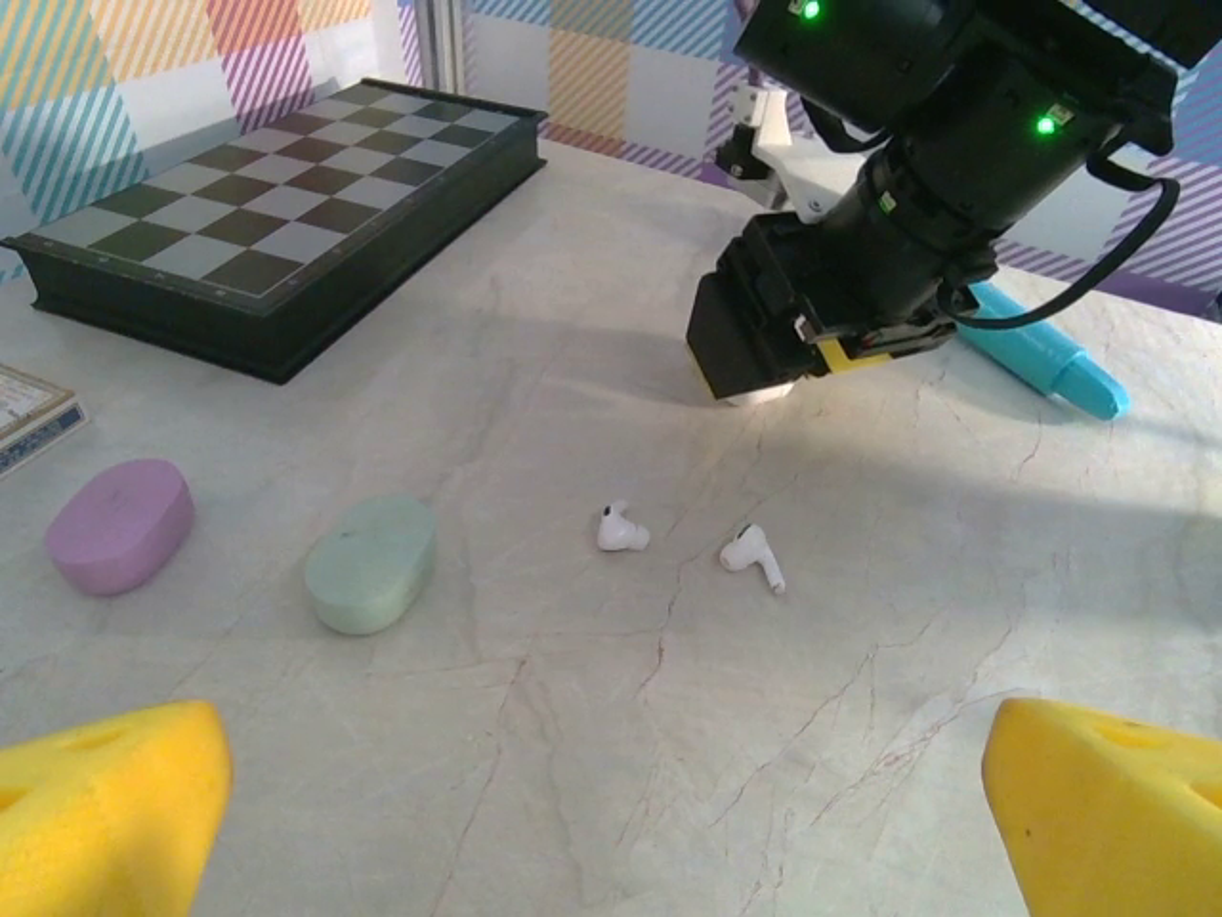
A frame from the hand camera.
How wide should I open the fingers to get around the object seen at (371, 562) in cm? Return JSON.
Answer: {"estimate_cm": 4}
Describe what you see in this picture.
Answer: A pale, veined tabletop holds two white earbuds, a purple and a pale green soap-like block, a checkered board box and a turquoise tube-like object, with a black robot arm reaching in from the upper right and yellow gripper fingers at the bottom corners.
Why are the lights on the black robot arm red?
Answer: They aren't red; they're green.
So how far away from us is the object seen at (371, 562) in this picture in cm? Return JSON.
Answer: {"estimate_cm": 29}
